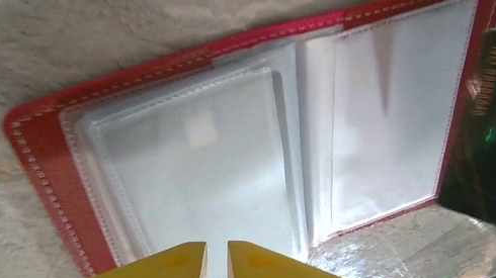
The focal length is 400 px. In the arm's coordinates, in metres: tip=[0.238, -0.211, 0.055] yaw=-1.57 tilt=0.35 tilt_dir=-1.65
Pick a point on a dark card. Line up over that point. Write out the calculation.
Dark card: at (490, 123)
Where the gripper would land: (176, 175)
Error right in the image ≈ 0.118 m
Error up in the image ≈ 0.003 m
Image right, in the arm's axes = (cos(yaw), sin(yaw)) = (cos(-1.57), sin(-1.57)) = (0.001, -1.000)
Image up, in the arm's axes = (-sin(yaw), cos(yaw)) = (1.000, 0.001)
Move = error right × image right + error up × image up = 0.118 × (0.001, -1.000) + 0.003 × (1.000, 0.001) = (0.003, -0.118) m
New position = tip + move = (0.238, -0.211) + (0.003, -0.118) = (0.241, -0.329) m
Distance to move = √(0.003² + (-0.118)²) = 0.118 m
Lined up before the move (within 0.02 m)? 0.118 ≥ 0.02, so no
